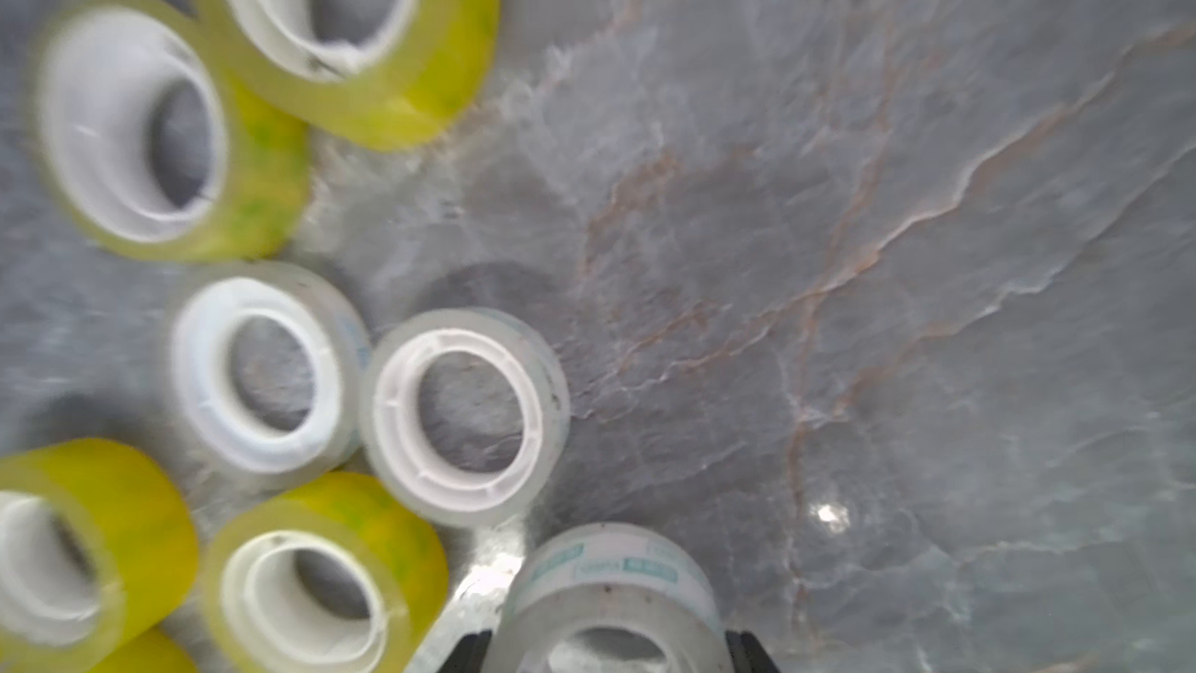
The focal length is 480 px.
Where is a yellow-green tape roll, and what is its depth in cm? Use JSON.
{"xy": [323, 659], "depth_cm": 11.1}
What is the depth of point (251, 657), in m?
0.107
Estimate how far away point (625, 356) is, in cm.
10.3
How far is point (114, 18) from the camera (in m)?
0.089
